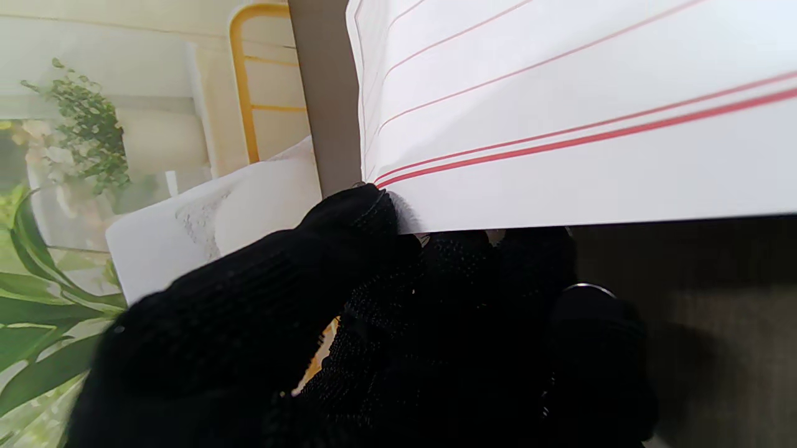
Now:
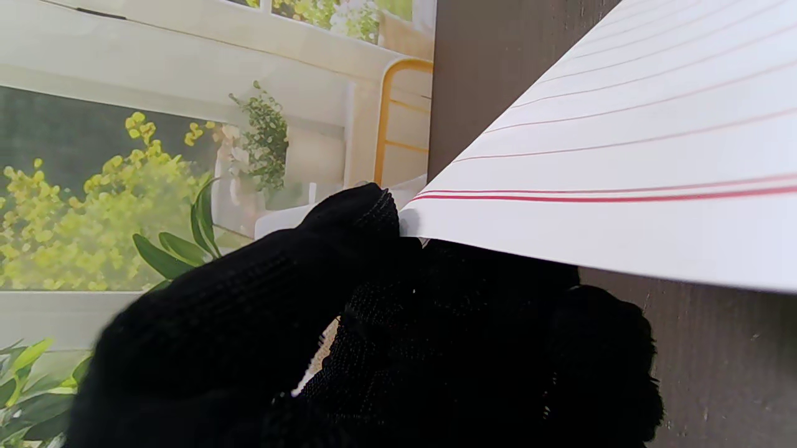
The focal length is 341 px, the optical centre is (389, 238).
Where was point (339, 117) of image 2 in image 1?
[182, 87]
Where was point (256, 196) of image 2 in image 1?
[97, 201]
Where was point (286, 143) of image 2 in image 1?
[120, 129]
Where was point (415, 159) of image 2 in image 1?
[292, 121]
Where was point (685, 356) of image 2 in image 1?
hidden
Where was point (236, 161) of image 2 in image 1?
[56, 164]
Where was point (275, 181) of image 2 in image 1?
[117, 178]
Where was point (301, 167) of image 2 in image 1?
[148, 155]
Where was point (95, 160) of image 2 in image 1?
out of view
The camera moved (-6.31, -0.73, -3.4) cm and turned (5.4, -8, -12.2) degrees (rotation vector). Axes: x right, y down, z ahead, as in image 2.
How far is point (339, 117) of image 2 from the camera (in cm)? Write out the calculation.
In image 1: (182, 87)
Lens distortion: small
With the camera's turn undone = (182, 87) rotated by (-5.4, 8, 12.2) degrees = (277, 101)
Shift in x = 277 − 339 = -62 px
Pixels from centre = 277 − 389 = -112 px
Depth = (focal length × move right − pixels from centre × move ahead) / shift = (341 × (-6.31) − (-112) × (-3.4)) / (-62) = (-2151.71 − 380.8) / (-62) = -2532.51 / (-62) = 40.8 cm
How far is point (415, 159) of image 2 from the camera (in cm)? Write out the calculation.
In image 1: (292, 121)
Lens distortion: small
With the camera's turn undone = (292, 121) rotated by (-5.4, 8, 12.2) degrees = (365, 146)
Shift in x = 365 − 415 = -50 px
Pixels from centre = 365 − 389 = -24 px
Depth = (focal length × move right − pixels from centre × move ahead) / shift = (341 × (-6.31) − (-24) × (-3.4)) / (-50) = (-2151.71 − 81.6) / (-50) = -2233.31 / (-50) = 44.7 cm
